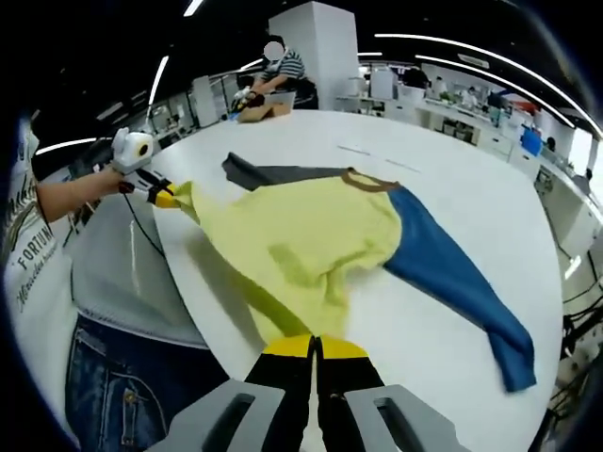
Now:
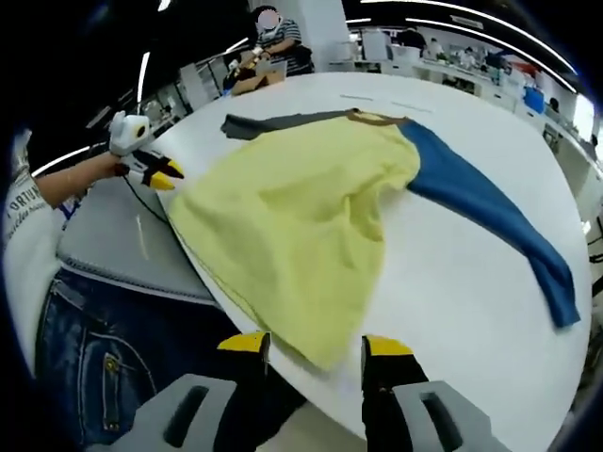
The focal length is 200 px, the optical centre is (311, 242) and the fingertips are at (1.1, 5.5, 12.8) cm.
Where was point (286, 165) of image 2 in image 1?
[278, 230]
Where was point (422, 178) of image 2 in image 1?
[399, 257]
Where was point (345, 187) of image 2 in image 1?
[325, 261]
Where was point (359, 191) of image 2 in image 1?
[336, 266]
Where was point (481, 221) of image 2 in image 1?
[448, 302]
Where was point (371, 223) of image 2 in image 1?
[342, 299]
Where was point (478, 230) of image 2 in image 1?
[443, 310]
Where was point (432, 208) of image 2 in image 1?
[404, 288]
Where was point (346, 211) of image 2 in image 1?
[322, 287]
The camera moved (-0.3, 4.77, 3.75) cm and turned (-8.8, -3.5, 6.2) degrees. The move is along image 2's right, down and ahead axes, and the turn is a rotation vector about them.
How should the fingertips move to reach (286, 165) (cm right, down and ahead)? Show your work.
In image 1: (278, 230)
Lens distortion: too large to triangulate
Depth by eye ≈ 28.5 cm
Right of the camera ≈ -3.8 cm
Down from the camera ≈ -11.8 cm
From the fingertips = (right, down, depth) − fingertips = (-3.8, -11.8, 28.5) − (1.1, 5.5, 12.8) = (-4.9, -17.3, 15.7) cm
If I closed now, would that point be between the fingertips? no
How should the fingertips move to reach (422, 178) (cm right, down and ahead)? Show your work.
In image 1: (399, 257)
Lens distortion: too large to triangulate
Depth by eye ≈ 21.6 cm
Right of the camera ≈ 14.0 cm
Down from the camera ≈ -8.2 cm
From the fingertips = (right, down, depth) − fingertips = (14.0, -8.2, 21.6) − (1.1, 5.5, 12.8) = (12.9, -13.7, 8.8) cm
If I closed now, would that point be between the fingertips? no
